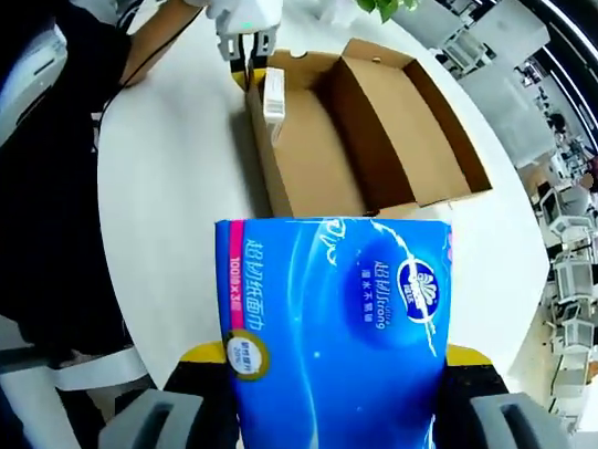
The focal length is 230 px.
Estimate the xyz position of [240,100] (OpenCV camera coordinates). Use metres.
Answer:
(-0.105, -0.214, 0.352)

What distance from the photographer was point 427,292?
0.067 metres

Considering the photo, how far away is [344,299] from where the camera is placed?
6.9cm

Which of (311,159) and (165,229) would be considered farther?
(311,159)

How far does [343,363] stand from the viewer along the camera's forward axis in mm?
66

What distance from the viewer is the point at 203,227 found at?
27.5 centimetres

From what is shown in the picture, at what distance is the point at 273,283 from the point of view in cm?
7.1

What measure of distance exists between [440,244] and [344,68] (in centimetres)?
37.7

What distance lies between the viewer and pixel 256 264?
73mm

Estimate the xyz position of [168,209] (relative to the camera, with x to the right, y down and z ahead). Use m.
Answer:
(-0.171, -0.022, 0.269)

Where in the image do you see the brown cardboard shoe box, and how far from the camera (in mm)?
[381,137], 290 mm

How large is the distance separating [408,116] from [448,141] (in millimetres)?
93

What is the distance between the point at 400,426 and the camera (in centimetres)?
5.9

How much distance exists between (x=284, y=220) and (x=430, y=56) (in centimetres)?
113.6

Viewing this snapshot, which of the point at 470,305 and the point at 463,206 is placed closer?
the point at 470,305

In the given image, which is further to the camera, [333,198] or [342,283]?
[333,198]

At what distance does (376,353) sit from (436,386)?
3.3cm

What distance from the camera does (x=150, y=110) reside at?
30.6 centimetres
